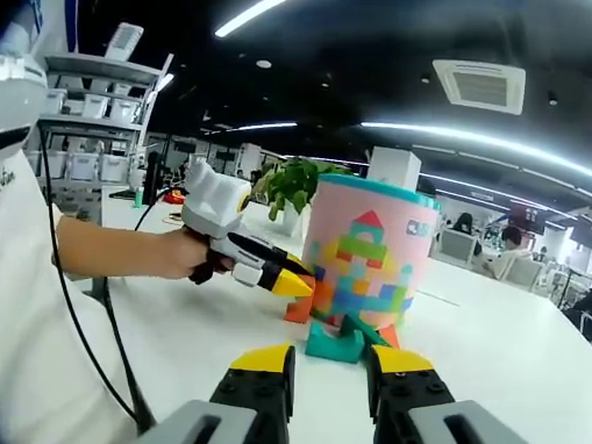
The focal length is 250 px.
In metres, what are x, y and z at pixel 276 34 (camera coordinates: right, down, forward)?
(-0.309, -2.285, 2.309)

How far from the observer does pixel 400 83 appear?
2.664m

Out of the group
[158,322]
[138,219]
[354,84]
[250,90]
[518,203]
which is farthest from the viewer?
[250,90]

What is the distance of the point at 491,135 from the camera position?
9.216 feet

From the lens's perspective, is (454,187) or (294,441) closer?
(294,441)

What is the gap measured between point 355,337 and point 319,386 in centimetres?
7.1

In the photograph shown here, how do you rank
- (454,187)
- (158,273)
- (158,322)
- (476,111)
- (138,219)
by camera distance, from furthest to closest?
(454,187), (476,111), (138,219), (158,273), (158,322)

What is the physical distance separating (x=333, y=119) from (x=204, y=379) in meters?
5.129

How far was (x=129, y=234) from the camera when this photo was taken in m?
0.250

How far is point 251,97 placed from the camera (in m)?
4.425

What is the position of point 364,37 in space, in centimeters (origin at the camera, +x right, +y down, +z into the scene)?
(67.1, -202.8, 201.4)

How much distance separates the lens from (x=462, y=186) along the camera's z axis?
4.732m

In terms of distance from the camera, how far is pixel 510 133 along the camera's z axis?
2.428 meters

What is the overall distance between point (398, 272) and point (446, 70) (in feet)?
8.325

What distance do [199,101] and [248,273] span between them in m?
5.929

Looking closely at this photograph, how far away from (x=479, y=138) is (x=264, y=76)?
3638 mm

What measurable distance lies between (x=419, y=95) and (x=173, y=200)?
10.850 feet

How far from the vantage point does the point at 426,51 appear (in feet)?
6.020

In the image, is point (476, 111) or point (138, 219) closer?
point (138, 219)

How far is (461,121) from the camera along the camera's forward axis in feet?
9.566

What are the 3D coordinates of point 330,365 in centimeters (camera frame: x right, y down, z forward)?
(3.4, 15.2, 22.4)

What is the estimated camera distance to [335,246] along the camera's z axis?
1.022 feet
